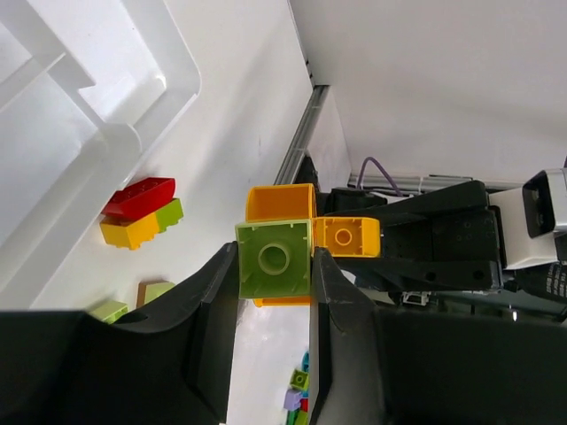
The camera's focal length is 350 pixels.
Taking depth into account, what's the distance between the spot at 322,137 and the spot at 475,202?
My estimate is 480 mm.
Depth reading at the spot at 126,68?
Somewhere near 289 mm.
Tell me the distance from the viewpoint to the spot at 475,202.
262 mm, roughly.
